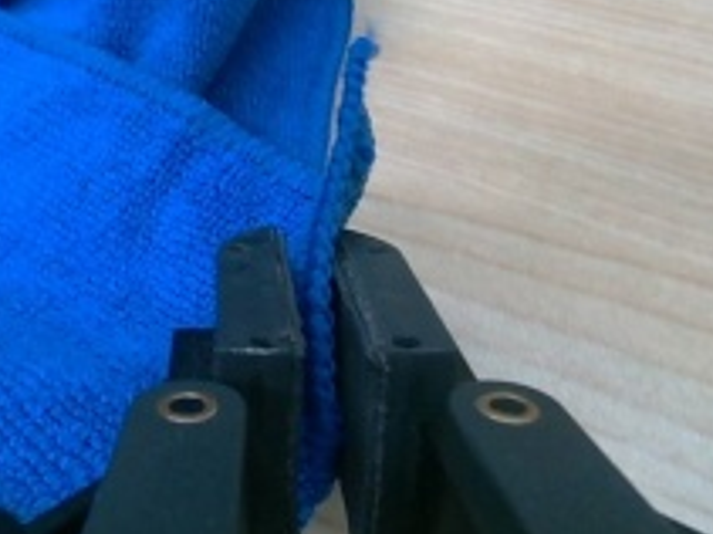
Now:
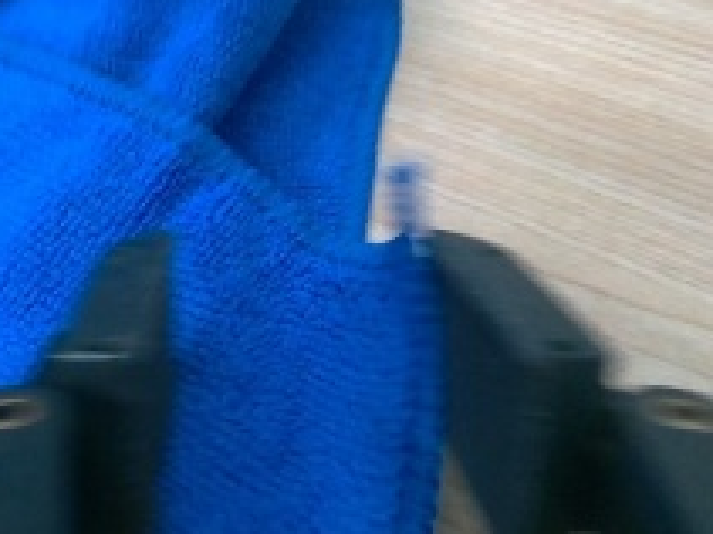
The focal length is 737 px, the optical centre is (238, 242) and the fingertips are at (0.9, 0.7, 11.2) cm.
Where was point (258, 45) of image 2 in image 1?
[224, 42]
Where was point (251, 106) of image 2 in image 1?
[218, 92]
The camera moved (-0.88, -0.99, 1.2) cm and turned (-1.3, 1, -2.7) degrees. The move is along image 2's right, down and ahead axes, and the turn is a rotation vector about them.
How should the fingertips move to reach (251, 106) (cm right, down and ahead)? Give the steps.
In image 1: (218, 92)
Lens distortion: small
Corrected for the turn = (218, 92) rotated by (1.3, -1, 2.7) degrees = (213, 73)
Shift in x = 213 − 251 = -38 px
Pixels from centre = 213 − 238 = -25 px
Depth = (focal length × move right − pixels from centre × move ahead) / shift = (737 × (-0.88) − (-25) × 1.2) / (-38) = (-648.56 − (-30)) / (-38) = -618.56 / (-38) = 16.3 cm
Right of the camera = (x − centre x) × depth / focal length = (251 − 238) × 16.3 / 737 = 0.3 cm
Down from the camera = (y − centre y) × depth / focal length = (106 − 242) × 16.3 / 737 = -3.0 cm
From the fingertips = (right, down, depth) − fingertips = (0.3, -3.0, 16.3) − (0.9, 0.7, 11.2) = (-0.6, -3.7, 5.1) cm
Between the fingers? no
